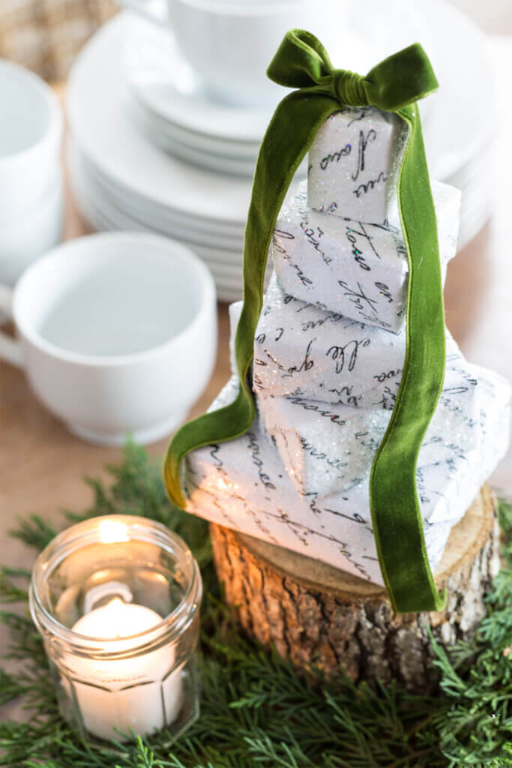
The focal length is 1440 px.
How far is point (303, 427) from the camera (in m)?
0.574
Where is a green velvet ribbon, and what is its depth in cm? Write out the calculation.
Position in the image: (422, 292)
Endpoints: (307, 34), (399, 610)
Apparent span = sqrt((399 - 307)^2 + (610 - 34)^2) = 583 px
Actual span ≈ 21.9 cm
Distance from the camera = focal length * actual span / apparent span = 1440 * 21.9 / 583 = 54.1 cm
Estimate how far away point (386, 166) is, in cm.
51.4
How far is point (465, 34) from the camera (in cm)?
91.5
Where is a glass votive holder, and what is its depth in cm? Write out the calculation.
Position in the image: (120, 627)
Endpoints: (104, 516), (136, 734)
Apparent span = sqrt((136 - 104)^2 + (734 - 516)^2) = 220 px
Actual span ≈ 9.8 cm
Distance from the camera = focal length * actual span / apparent span = 1440 * 9.8 / 220 = 64.1 cm
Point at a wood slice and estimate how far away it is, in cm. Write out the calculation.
Position in the image: (357, 605)
Endpoints: (231, 605), (484, 596)
Apparent span = sqrt((484 - 231)^2 + (605 - 596)^2) = 253 px
Actual span ≈ 11.3 cm
Distance from the camera = focal length * actual span / apparent span = 1440 * 11.3 / 253 = 64.3 cm
